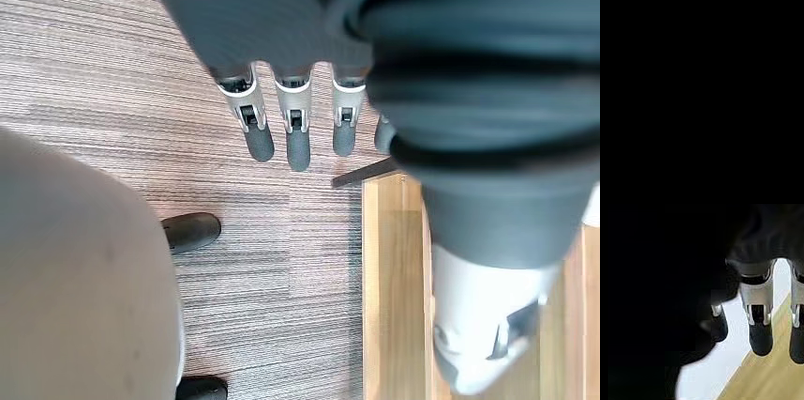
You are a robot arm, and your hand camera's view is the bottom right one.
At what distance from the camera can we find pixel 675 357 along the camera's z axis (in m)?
0.05

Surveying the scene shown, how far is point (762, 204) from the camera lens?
0.05 metres

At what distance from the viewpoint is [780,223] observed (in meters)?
0.06

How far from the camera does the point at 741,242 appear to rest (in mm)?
69

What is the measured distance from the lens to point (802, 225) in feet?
0.21

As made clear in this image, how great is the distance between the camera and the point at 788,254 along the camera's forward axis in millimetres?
75

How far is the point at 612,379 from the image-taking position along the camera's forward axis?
4.9cm

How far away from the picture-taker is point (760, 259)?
81 millimetres
